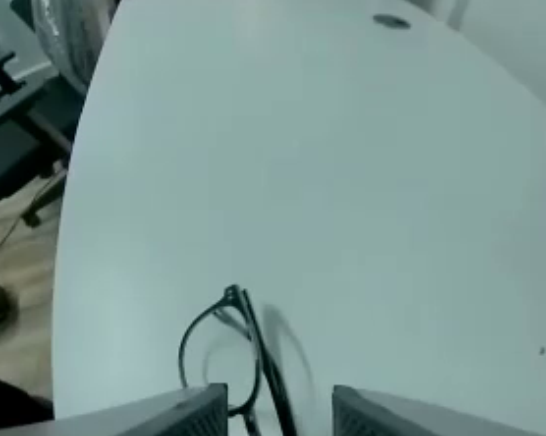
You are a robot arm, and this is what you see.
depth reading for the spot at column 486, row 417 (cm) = 14
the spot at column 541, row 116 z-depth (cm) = 31
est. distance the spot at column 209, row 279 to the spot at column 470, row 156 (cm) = 27
